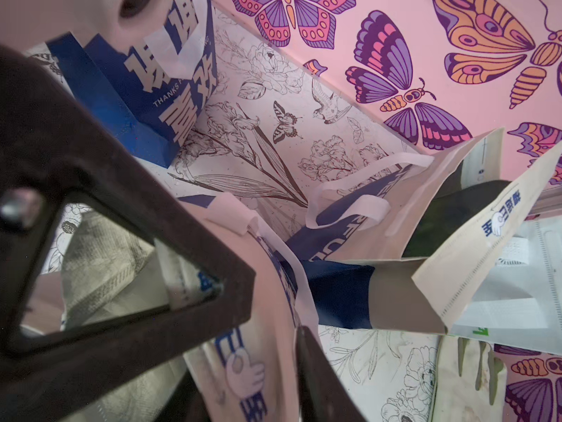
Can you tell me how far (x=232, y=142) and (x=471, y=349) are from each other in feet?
1.882

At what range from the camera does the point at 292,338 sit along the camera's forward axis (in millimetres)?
95

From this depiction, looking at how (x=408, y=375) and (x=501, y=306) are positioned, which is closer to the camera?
(x=501, y=306)

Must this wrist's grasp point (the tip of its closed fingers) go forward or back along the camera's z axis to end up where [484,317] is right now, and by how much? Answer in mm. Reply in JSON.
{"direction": "forward", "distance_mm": 170}

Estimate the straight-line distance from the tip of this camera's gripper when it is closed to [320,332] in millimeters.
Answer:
354

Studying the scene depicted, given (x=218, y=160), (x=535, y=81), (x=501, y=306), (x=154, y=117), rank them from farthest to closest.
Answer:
(x=535, y=81)
(x=218, y=160)
(x=154, y=117)
(x=501, y=306)

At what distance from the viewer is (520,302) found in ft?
0.804

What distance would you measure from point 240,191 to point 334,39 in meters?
0.377

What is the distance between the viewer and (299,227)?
1.476 feet

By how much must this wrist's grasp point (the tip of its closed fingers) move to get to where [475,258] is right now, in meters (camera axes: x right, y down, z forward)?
(0.145, -0.018, 0.087)

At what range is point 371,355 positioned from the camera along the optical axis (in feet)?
1.425

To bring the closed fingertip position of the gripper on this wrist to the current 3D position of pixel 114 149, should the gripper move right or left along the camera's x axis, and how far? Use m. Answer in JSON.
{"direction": "left", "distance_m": 0.026}

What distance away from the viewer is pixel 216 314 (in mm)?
67

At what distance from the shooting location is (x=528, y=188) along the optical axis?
0.219m

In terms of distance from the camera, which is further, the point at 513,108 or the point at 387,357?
the point at 513,108

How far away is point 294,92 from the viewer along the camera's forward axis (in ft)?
1.752

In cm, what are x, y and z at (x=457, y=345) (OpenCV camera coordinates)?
(32.5, 23.2, 47.8)

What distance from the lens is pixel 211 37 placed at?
0.344 meters

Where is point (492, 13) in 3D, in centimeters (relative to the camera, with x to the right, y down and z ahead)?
(33.7, -29.5, 41.0)

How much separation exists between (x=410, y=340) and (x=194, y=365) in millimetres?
514

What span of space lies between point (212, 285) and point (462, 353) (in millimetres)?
579

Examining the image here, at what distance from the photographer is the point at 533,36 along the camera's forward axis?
16.36 inches

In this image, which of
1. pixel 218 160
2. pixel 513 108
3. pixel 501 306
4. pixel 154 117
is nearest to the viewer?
pixel 501 306

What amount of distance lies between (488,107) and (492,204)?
0.449m

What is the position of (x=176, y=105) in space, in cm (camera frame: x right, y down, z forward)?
(-14.2, -13.3, 30.6)

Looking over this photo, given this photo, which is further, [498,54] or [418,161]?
[498,54]

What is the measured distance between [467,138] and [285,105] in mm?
425
